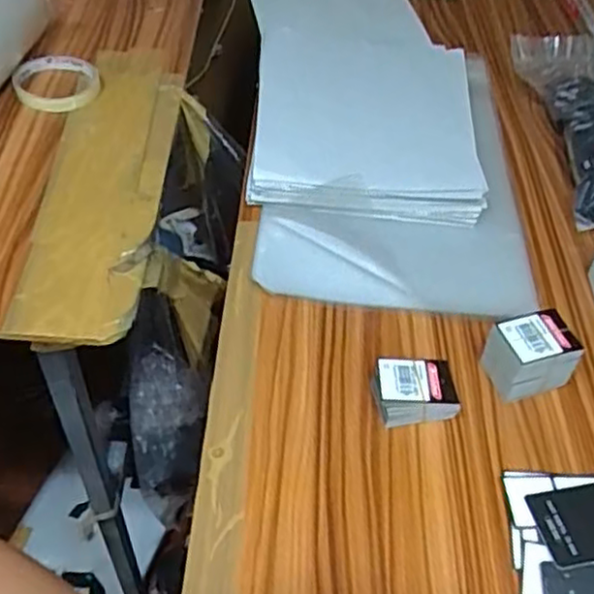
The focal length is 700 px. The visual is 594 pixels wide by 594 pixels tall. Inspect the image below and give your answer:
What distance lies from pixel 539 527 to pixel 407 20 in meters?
0.60

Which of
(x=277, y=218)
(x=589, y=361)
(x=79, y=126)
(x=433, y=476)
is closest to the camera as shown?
(x=433, y=476)

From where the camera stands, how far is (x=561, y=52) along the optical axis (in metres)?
0.77

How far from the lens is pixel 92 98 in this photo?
71.9 cm

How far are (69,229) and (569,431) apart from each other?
426 mm

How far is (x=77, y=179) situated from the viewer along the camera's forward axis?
2.097 ft

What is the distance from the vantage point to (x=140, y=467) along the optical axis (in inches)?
28.42

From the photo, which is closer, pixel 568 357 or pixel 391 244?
pixel 568 357

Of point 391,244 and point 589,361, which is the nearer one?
point 589,361

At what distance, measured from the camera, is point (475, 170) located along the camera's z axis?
647 mm

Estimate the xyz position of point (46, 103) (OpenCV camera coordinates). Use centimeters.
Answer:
(-24.7, -19.1, 69.7)

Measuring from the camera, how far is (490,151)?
0.68m

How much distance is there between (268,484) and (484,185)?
349mm

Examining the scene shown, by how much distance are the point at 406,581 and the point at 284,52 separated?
555mm

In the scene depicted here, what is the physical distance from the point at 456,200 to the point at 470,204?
0.01 metres

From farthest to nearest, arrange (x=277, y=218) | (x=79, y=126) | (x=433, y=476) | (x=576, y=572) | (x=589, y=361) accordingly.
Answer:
(x=79, y=126) → (x=277, y=218) → (x=589, y=361) → (x=433, y=476) → (x=576, y=572)

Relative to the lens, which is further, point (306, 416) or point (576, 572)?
point (306, 416)

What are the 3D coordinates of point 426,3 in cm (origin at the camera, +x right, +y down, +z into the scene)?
(17.3, -39.0, 93.6)

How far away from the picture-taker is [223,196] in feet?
2.64

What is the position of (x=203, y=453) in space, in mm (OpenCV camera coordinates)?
(-61, 103, 458)

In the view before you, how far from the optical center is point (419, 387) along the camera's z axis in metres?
0.48

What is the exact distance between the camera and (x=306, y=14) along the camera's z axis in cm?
82.0
